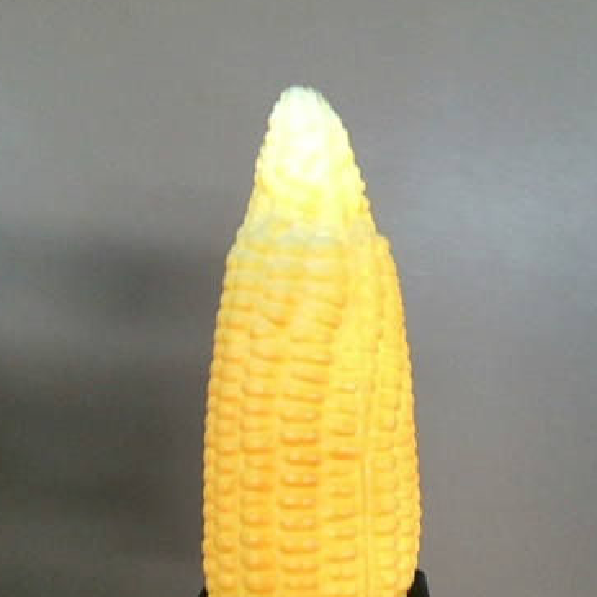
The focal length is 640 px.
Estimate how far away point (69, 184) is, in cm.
29.5
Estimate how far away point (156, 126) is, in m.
0.291
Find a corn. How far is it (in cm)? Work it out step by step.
Position in the image: (313, 483)
Opposite edges: (206, 424), (412, 424)
Span in the image = 412 - 206 = 206 px
Real span ≈ 4.1 cm
Depth = focal length × real span / span in the image = 640 × 4.1 / 206 = 12.7 cm
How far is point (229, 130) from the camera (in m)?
0.293
